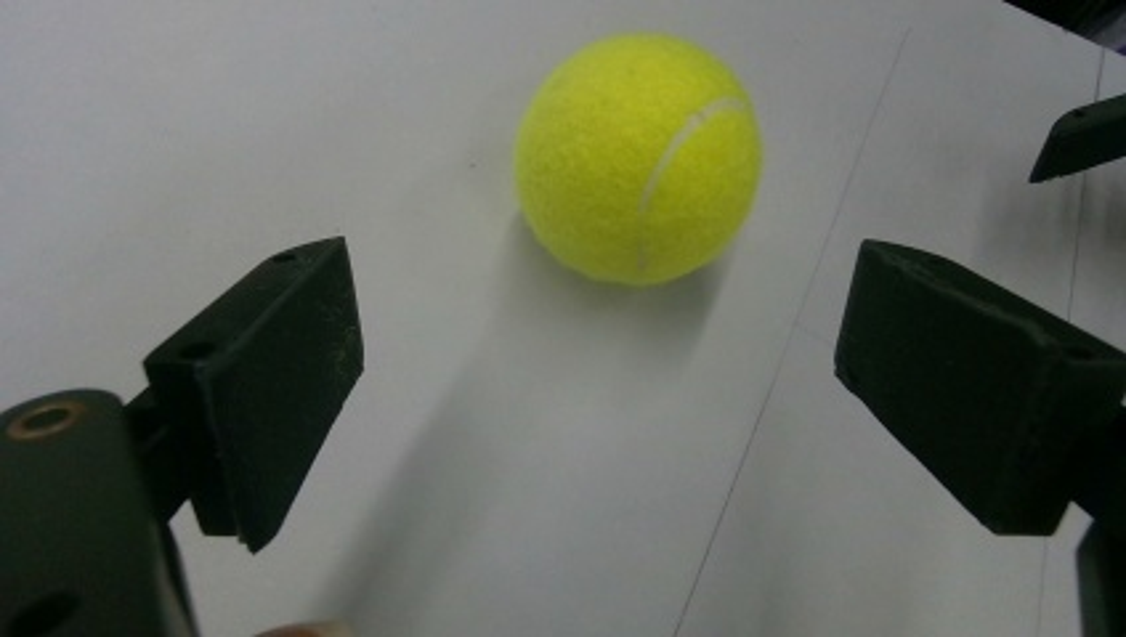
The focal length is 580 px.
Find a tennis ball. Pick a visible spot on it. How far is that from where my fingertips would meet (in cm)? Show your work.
Where the fingertips would meet: pixel (588, 293), depth: about 10.8 cm
Tennis ball: pixel (638, 147), depth: about 13.0 cm
Forward = object depth - fingertip depth = 13.0 - 10.8 = 2.2 cm
Right of the fingertips: about 1.2 cm
Down from the fingertips: about -3.4 cm
Total distance = sqrt(forward^2 + right^2 + down^2) = sqrt(2.2^2 + 1.2^2 + (-3.4)^2) = 4.2 cm
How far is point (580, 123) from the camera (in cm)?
13.3
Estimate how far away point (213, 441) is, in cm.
6.5
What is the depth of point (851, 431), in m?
0.175
